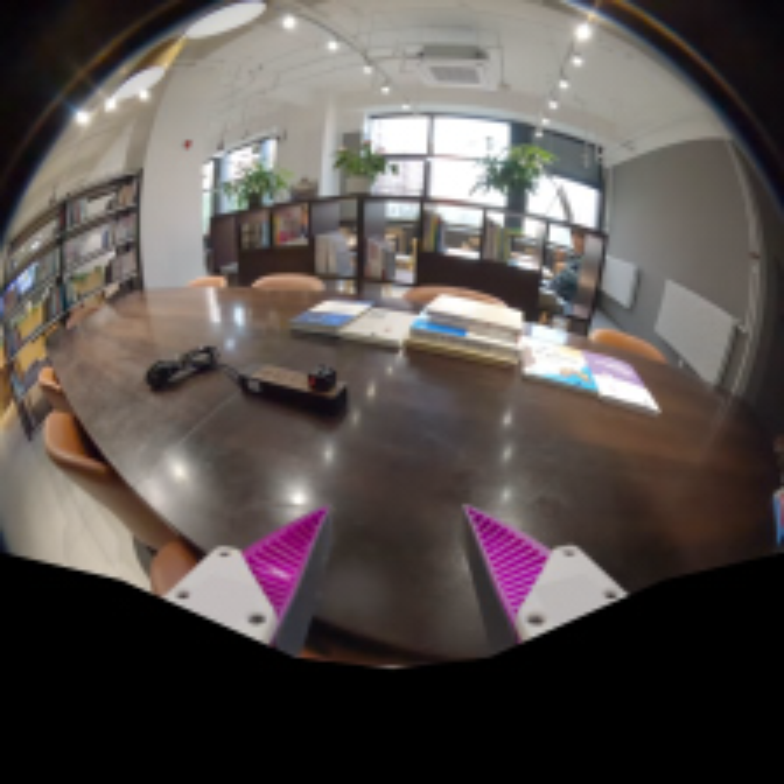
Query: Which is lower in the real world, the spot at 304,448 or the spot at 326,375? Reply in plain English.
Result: The one that's lower is the spot at 304,448.
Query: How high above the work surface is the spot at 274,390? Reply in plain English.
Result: Measured up from the work surface, the spot at 274,390 is at 0.7 inches.
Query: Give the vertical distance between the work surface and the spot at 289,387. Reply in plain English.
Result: Measured up from the work surface, the spot at 289,387 is at 1.2 inches.
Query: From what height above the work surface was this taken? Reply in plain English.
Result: The camera is 12.1 inches above the work surface.
